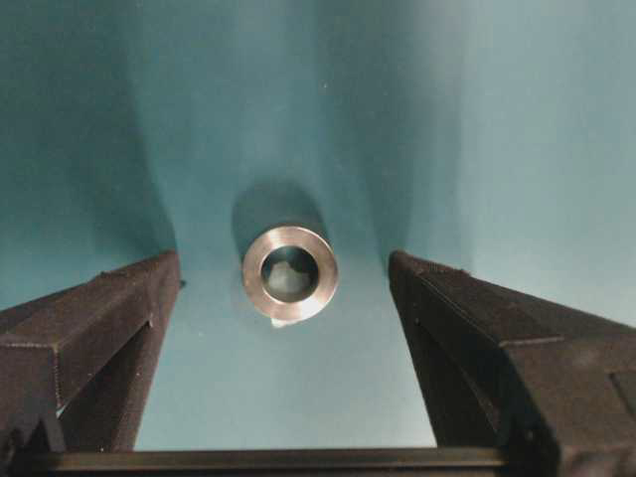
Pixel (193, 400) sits 16.7 cm from the camera.
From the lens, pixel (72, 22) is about 15.2 cm away.
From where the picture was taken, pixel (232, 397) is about 16.7 cm away.
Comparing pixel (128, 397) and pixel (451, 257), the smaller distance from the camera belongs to pixel (128, 397).
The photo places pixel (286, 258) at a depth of 16.2 cm.
